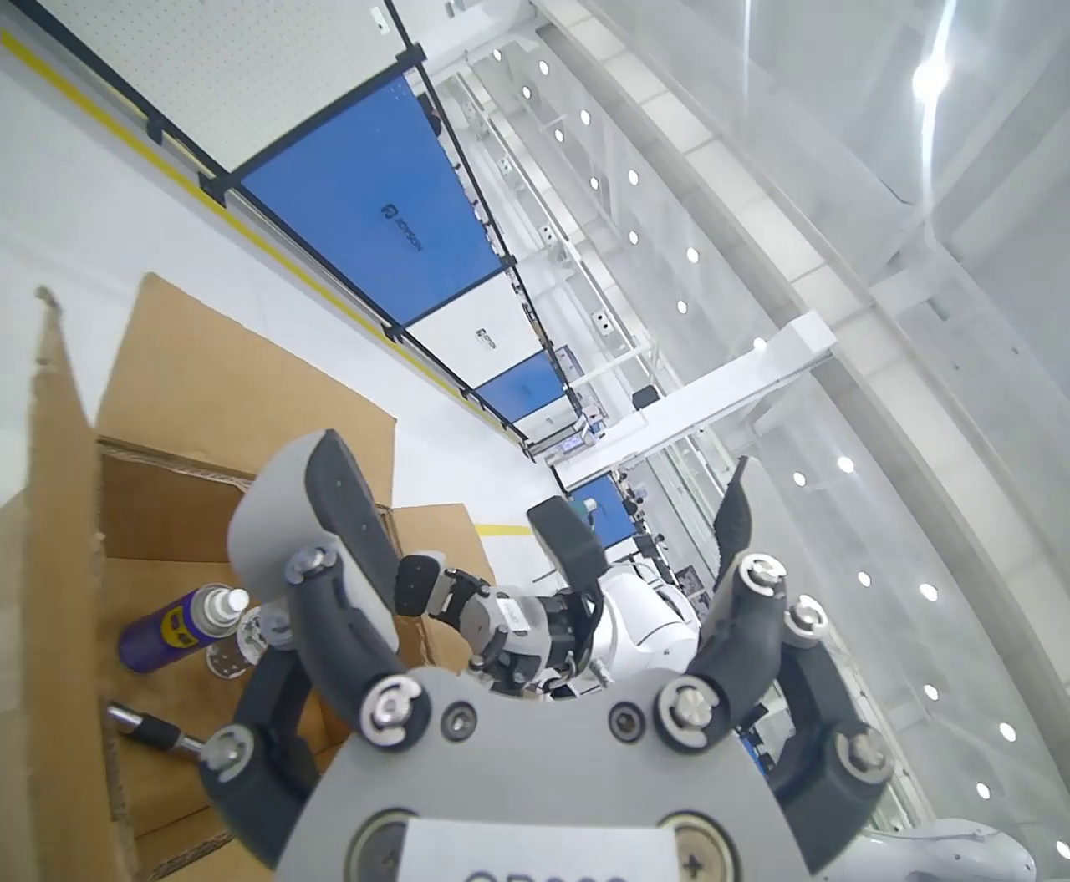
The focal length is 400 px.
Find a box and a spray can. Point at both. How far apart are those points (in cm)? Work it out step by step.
Box: at (120, 515), depth ≈ 28.0 cm
Spray can: at (202, 616), depth ≈ 28.9 cm
Difference across the image ≈ 9.7 cm
Depth difference = 28.9 − 28.0 = 0.9 cm
Total distance = √(difference across the image² + depth difference²) = √(9.7² + 0.9²) = 9.7 cm
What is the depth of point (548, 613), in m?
0.323
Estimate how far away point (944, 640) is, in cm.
559.7
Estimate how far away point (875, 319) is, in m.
5.347
